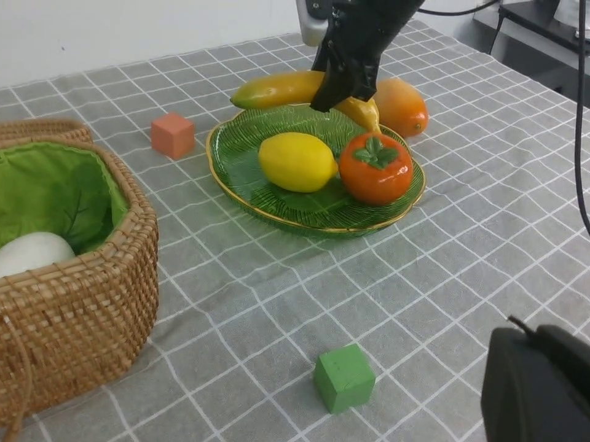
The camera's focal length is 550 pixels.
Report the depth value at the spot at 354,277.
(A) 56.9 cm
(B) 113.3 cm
(A) 56.9 cm
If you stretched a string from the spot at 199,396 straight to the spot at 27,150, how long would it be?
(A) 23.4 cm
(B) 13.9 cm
(A) 23.4 cm
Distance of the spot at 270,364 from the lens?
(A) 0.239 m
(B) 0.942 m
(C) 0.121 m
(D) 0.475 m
(D) 0.475 m
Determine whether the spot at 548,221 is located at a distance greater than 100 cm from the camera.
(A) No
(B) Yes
(A) No
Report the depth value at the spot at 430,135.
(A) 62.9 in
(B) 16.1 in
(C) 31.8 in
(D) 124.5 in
(C) 31.8 in
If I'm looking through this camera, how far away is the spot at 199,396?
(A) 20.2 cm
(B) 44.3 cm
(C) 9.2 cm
(B) 44.3 cm
